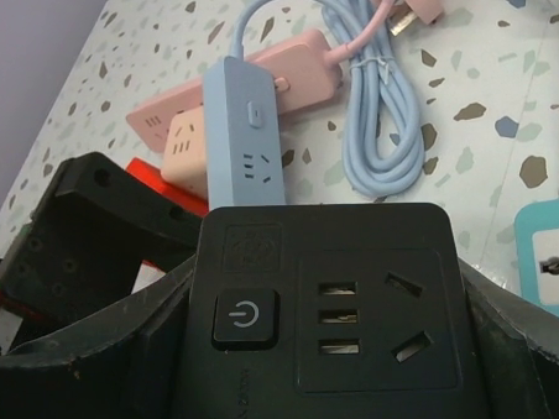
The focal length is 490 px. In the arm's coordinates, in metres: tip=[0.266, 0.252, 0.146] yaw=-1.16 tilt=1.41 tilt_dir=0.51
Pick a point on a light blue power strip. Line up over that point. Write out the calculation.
Light blue power strip: pixel (241, 118)
Where the gripper would land: (327, 258)
Offset right in the picture ~ -0.103 m
Offset up in the picture ~ 0.135 m
Picture right, in the arm's axes = (cos(yaw), sin(yaw)) = (cos(-1.16), sin(-1.16)) = (0.399, -0.917)
Picture up, in the arm's axes = (-sin(yaw), cos(yaw)) = (0.917, 0.399)
Move = offset right * picture right + offset up * picture up = -0.103 * (0.399, -0.917) + 0.135 * (0.917, 0.399) = (0.083, 0.148) m
Goal = tip + move = (0.266, 0.252) + (0.083, 0.148) = (0.349, 0.400) m
Distance to move = sqrt(0.083**2 + 0.148**2) = 0.170 m
Lined up already (within 0.02 m)? 0.170 >= 0.02, so no
